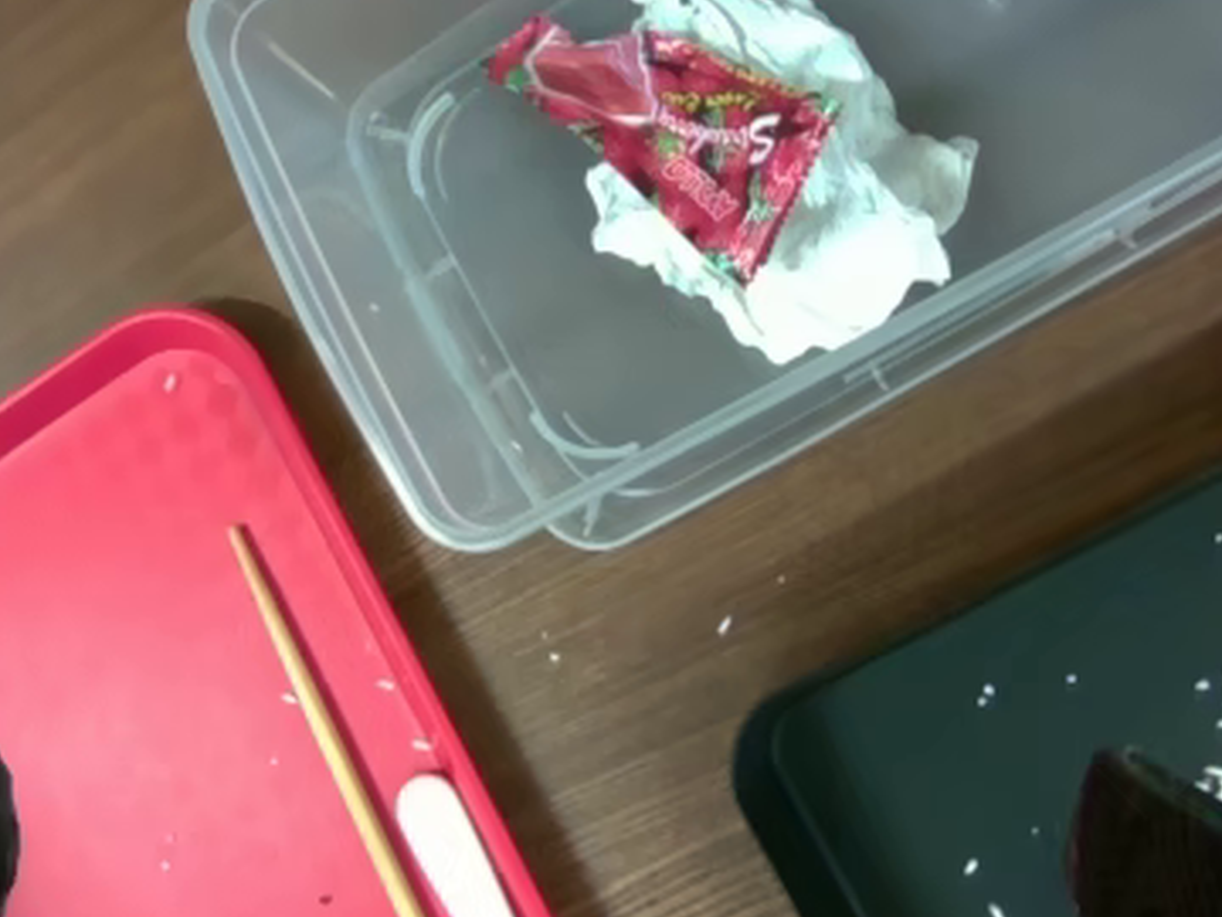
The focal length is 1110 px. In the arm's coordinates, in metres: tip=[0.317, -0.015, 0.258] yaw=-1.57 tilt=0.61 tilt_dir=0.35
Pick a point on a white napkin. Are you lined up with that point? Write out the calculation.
White napkin: pixel (843, 246)
Spot straight below the gripper: (738, 620)
Gap right in the image ≈ 0.035 m
Gap up in the image ≈ 0.109 m
Image right, in the arm's axes = (cos(yaw), sin(yaw)) = (cos(-1.57), sin(-1.57)) = (0.001, -1.000)
Image up, in the arm's axes = (-sin(yaw), cos(yaw)) = (1.000, 0.001)
Move = gap right × image right + gap up × image up = 0.035 × (0.001, -1.000) + 0.109 × (1.000, 0.001) = (0.109, -0.035) m
Target = tip + move = (0.317, -0.015) + (0.109, -0.035) = (0.426, -0.050) m
Distance to move = √(0.109² + (-0.035)²) = 0.114 m
Lined up (within 0.02 m)? 0.114 ≥ 0.02, so no
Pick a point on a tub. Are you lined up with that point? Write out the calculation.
Tub: pixel (449, 433)
Spot straight below the gripper: (738, 620)
Gap right in the image ≈ -0.077 m
Gap up in the image ≈ 0.055 m
Image right, in the arm's axes = (cos(yaw), sin(yaw)) = (cos(-1.57), sin(-1.57)) = (0.001, -1.000)
Image up, in the arm's axes = (-sin(yaw), cos(yaw)) = (1.000, 0.001)
Move = gap right × image right + gap up × image up = -0.077 × (0.001, -1.000) + 0.055 × (1.000, 0.001) = (0.055, 0.077) m
Target = tip + move = (0.317, -0.015) + (0.055, 0.077) = (0.372, 0.062) m
Distance to move = √(0.055² + 0.077²) = 0.095 m
Lined up (within 0.02 m)? 0.095 ≥ 0.02, so no
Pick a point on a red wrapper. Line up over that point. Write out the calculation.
Red wrapper: pixel (677, 127)
Spot straight below the gripper: (738, 620)
Gap right in the image ≈ -0.013 m
Gap up in the image ≈ 0.150 m
Image right, in the arm's axes = (cos(yaw), sin(yaw)) = (cos(-1.57), sin(-1.57)) = (0.001, -1.000)
Image up, in the arm's axes = (-sin(yaw), cos(yaw)) = (1.000, 0.001)
Move = gap right × image right + gap up × image up = -0.013 × (0.001, -1.000) + 0.150 × (1.000, 0.001) = (0.150, 0.013) m
Target = tip + move = (0.317, -0.015) + (0.150, 0.013) = (0.467, -0.002) m
Distance to move = √(0.150² + 0.013²) = 0.151 m
Lined up before the move (within 0.02 m)? 0.151 ≥ 0.02, so no
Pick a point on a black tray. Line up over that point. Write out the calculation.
Black tray: pixel (996, 772)
Spot straight below the gripper: (738, 620)
Gap right in the image ≈ 0.075 m
Gap up in the image ≈ -0.043 m
Image right, in the arm's axes = (cos(yaw), sin(yaw)) = (cos(-1.57), sin(-1.57)) = (0.001, -1.000)
Image up, in the arm's axes = (-sin(yaw), cos(yaw)) = (1.000, 0.001)
Move = gap right × image right + gap up × image up = 0.075 × (0.001, -1.000) + (-0.043) × (1.000, 0.001) = (-0.043, -0.075) m
Target = tip + move = (0.317, -0.015) + (-0.043, -0.075) = (0.274, -0.090) m
Distance to move = √((-0.043)² + (-0.075)²) = 0.086 m
Lined up before the move (within 0.02 m)? 0.086 ≥ 0.02, so no
